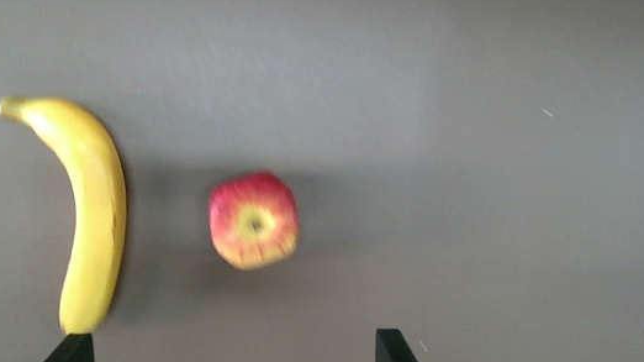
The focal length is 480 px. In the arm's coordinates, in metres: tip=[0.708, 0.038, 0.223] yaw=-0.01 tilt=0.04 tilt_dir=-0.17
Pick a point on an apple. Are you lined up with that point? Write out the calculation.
Apple: pixel (254, 230)
Where the gripper would land: (243, 226)
Offset right in the image ≈ 0.008 m
Offset up in the image ≈ -0.003 m
Image right, in the arm's axes = (cos(yaw), sin(yaw)) = (cos(-0.01), sin(-0.01)) = (1.000, -0.010)
Image up, in the arm's axes = (-sin(yaw), cos(yaw)) = (0.010, 1.000)
Move = offset right · image right + offset up · image up = 0.008 · (1.000, -0.010) + (-0.003) · (0.010, 1.000) = (0.008, -0.003) m
Goal = tip + move = (0.708, 0.038) + (0.008, -0.003) = (0.716, 0.035) m
Distance to move = √(0.008² + (-0.003)²) = 0.009 m
Lined up (within 0.02 m)? 0.009 < 0.02, so yes
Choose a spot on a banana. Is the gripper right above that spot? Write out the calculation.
Banana: pixel (62, 124)
Where the gripper would land: (243, 226)
Offset right in the image ≈ -0.132 m
Offset up in the image ≈ 0.075 m
Image right, in the arm's axes = (cos(yaw), sin(yaw)) = (cos(-0.01), sin(-0.01)) = (1.000, -0.010)
Image up, in the arm's axes = (-sin(yaw), cos(yaw)) = (0.010, 1.000)
Move = offset right · image right + offset up · image up = -0.132 · (1.000, -0.010) + 0.075 · (0.010, 1.000) = (-0.131, 0.076) m
Goal = tip + move = (0.708, 0.038) + (-0.131, 0.076) = (0.577, 0.114) m
Distance to move = √((-0.131)² + 0.076²) = 0.151 m
Lined up (within 0.02 m)? 0.151 ≥ 0.02, so no
